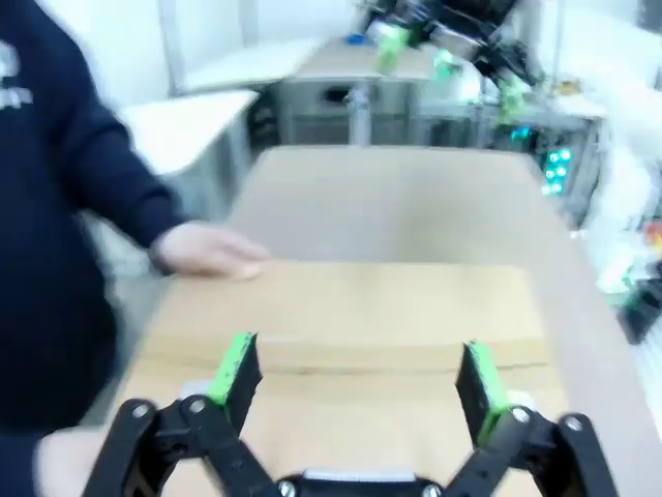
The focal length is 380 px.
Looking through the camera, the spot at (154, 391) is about 254 millimetres away.
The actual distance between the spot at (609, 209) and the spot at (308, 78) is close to 1245 millimetres.
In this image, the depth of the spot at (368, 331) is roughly 292 millimetres.
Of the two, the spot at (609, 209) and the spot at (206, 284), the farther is the spot at (609, 209).
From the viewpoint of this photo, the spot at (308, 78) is 1430 millimetres away.
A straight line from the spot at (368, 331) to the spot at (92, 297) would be 341 millimetres long.
